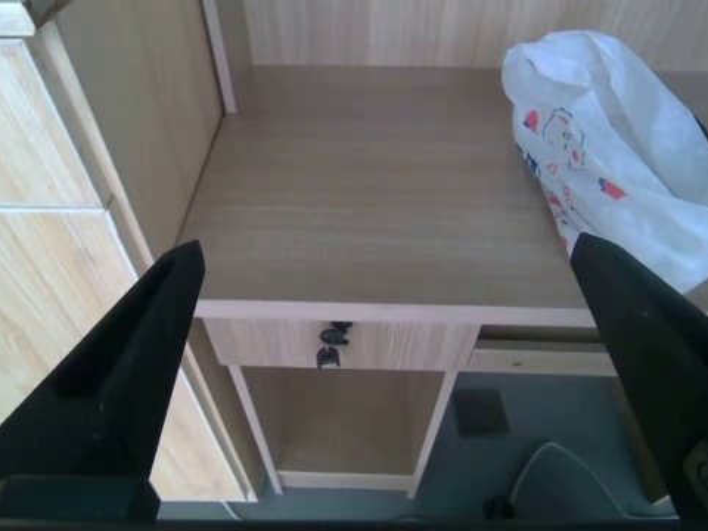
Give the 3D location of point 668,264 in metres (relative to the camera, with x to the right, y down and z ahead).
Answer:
(0.263, 0.000, 0.422)

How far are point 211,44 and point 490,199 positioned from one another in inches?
14.52

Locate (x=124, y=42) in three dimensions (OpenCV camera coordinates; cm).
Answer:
(-17.4, -16.9, 37.4)

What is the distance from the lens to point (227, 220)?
0.51 metres

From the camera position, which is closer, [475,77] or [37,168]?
[37,168]

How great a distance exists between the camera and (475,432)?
104.8 centimetres

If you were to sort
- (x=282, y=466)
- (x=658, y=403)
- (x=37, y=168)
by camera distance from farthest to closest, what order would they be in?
(x=282, y=466) > (x=37, y=168) > (x=658, y=403)

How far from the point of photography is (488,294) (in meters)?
0.46

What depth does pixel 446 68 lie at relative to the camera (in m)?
0.72

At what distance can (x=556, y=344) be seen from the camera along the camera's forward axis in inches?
20.58

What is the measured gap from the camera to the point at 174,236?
0.49m

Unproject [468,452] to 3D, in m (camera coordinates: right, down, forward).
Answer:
(0.235, 0.387, 1.024)

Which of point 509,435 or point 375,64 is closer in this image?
point 375,64

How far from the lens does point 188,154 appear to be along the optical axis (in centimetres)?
51.9

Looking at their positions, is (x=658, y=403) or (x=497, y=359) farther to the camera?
(x=497, y=359)

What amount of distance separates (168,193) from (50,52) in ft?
0.59

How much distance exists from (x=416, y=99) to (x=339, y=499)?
0.74 meters

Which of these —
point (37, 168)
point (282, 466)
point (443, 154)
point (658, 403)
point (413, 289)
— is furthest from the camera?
point (282, 466)

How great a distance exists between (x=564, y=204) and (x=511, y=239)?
0.194ft

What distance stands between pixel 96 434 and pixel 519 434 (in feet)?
3.62

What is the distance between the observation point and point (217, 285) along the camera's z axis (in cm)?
45.6

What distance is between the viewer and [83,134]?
1.105 feet

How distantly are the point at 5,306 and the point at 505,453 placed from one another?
3.045 feet
